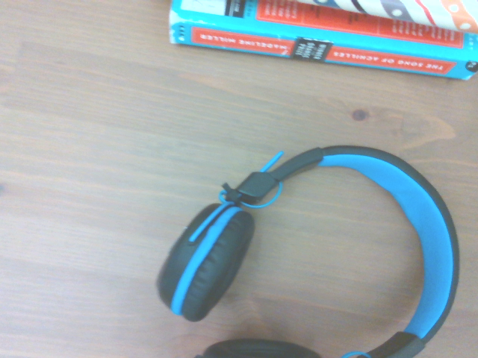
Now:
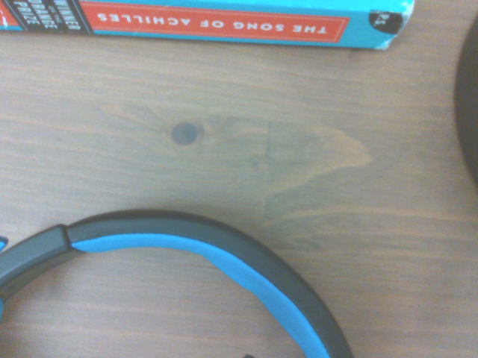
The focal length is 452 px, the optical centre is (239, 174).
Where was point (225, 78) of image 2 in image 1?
[381, 88]
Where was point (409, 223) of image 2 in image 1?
[474, 170]
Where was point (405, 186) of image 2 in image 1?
[473, 151]
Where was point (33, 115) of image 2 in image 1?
[282, 100]
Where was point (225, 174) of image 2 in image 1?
[378, 137]
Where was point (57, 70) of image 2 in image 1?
[296, 78]
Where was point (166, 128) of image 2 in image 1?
[349, 111]
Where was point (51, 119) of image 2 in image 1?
[291, 103]
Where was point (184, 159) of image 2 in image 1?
[357, 128]
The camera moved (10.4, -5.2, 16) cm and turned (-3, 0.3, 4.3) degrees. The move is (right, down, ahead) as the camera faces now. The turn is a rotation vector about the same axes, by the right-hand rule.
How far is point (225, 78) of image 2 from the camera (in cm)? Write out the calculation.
Same point in image 1: (381, 88)
Lens distortion: small
Without the rotation = (381, 88) rotated by (3, -0.3, -4.3) degrees = (372, 53)
Parallax in x = 372 - 225 = 147 px
Pixels from centre = 372 - 239 = 133 px
Depth = (focal length * move right - pixels from centre * move ahead) / parallax = (452 * 10.4 - 133 * 16) / 147 = (4700.8 - 2128) / 147 = 2572.8 / 147 = 17.5 cm
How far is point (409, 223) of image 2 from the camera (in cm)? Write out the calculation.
Same point in image 1: (474, 170)
Lens distortion: small
Without the rotation = (474, 170) rotated by (3, -0.3, -4.3) degrees = (470, 129)
Parallax in y = 129 - 223 = -94 px
Pixels from centre = 129 - 174 = -45 px
Depth = (focal length * move down - pixels from centre * move ahead) / parallax = (452 * (-5.2) - (-45) * 16) / (-94) = (-2350.4 - (-720)) / (-94) = -1630.4 / (-94) = 17.3 cm
